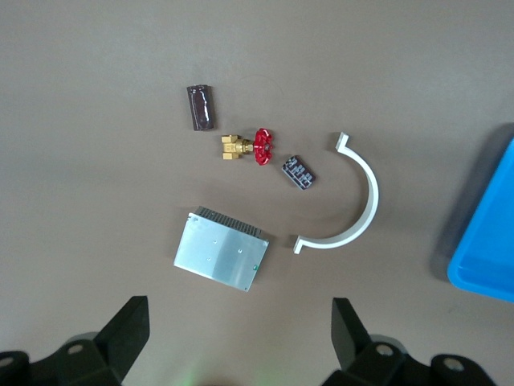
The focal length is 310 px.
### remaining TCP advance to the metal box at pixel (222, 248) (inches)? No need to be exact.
13

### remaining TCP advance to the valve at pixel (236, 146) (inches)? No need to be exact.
12

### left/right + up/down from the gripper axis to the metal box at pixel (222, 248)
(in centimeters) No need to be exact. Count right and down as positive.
[-5, 5]

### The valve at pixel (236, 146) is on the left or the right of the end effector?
left

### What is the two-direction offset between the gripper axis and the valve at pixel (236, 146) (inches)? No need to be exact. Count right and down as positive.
[-1, -4]

